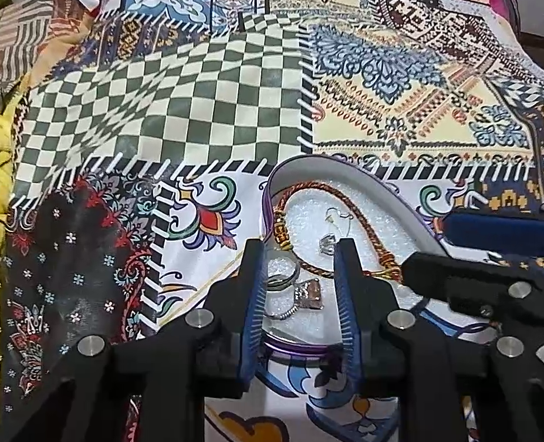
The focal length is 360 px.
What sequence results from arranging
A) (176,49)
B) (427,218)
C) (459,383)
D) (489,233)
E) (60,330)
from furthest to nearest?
(176,49), (427,218), (60,330), (489,233), (459,383)

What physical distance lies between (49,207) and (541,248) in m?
0.273

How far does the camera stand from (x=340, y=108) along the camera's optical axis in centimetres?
23.4

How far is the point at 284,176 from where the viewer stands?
0.596ft

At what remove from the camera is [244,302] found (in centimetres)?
9.3

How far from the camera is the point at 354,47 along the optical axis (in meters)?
0.264

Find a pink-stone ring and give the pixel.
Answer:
(308, 292)

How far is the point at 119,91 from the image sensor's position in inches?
10.30

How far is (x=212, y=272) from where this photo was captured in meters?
0.186

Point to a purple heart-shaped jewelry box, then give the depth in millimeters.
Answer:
(331, 170), 187 millimeters

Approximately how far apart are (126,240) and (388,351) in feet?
0.539

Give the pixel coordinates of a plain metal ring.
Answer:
(280,278)

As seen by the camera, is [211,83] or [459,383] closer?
[459,383]

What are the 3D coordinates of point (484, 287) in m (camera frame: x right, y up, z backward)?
(0.067, -0.024, -0.101)

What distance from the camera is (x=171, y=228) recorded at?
193mm

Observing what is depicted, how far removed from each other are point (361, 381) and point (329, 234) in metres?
0.108

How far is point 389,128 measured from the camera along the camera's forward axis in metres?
0.222

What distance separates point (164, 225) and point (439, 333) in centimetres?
15.6

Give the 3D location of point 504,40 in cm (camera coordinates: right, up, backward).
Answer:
(41.3, 30.7, -48.2)

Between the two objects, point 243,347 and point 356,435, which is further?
point 356,435
